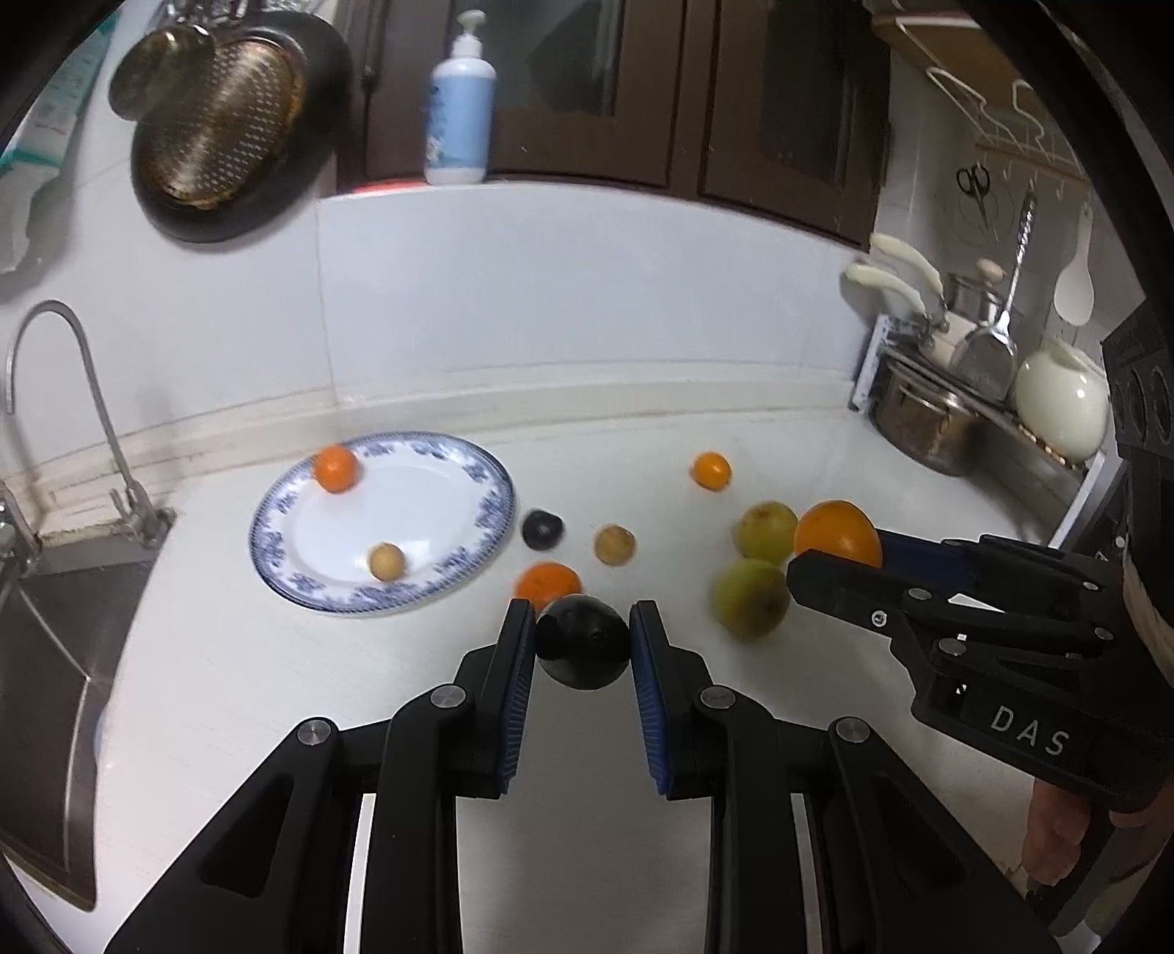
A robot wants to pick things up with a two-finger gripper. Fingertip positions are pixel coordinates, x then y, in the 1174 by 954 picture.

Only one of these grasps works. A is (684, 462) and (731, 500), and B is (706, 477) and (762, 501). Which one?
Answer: A

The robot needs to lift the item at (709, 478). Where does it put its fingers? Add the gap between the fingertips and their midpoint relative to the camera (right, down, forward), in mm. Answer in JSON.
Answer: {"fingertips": [[682, 469], [737, 492]], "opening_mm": 58, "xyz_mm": [119, -16, 409]}

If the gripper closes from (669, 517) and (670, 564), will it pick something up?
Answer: No

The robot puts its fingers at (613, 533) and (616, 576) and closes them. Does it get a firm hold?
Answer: Yes

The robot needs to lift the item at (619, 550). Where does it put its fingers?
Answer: [[578, 555], [648, 553]]

